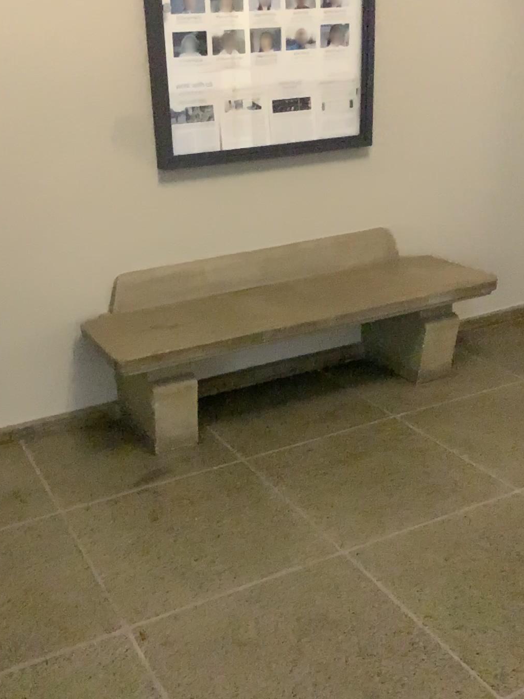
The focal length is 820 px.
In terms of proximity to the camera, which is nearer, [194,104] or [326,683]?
[326,683]

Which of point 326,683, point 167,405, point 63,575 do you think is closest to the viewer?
point 326,683

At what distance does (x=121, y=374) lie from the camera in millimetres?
3011

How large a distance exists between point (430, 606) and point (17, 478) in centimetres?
155

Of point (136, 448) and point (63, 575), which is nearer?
point (63, 575)

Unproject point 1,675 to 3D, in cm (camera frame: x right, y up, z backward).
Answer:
(-65, -81, -202)

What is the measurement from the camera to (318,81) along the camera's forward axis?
11.2 feet

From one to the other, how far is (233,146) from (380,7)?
2.79 feet

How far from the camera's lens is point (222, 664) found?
2.03m

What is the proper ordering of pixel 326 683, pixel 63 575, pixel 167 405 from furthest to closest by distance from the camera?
pixel 167 405, pixel 63 575, pixel 326 683

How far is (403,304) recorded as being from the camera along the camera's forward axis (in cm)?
333

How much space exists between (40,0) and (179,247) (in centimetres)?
103

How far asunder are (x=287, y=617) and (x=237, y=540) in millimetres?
402

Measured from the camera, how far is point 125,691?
6.42 ft

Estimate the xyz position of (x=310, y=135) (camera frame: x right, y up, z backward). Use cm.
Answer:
(20, 90, -348)

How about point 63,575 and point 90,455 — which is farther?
point 90,455

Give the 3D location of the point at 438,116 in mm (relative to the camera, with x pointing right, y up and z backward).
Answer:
(791, 1048, -3749)

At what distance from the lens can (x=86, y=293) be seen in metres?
3.25

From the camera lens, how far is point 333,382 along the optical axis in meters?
3.66

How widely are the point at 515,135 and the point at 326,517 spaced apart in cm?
227

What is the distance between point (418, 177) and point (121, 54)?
1.48 meters

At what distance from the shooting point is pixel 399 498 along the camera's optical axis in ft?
9.00

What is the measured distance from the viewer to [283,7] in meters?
3.25
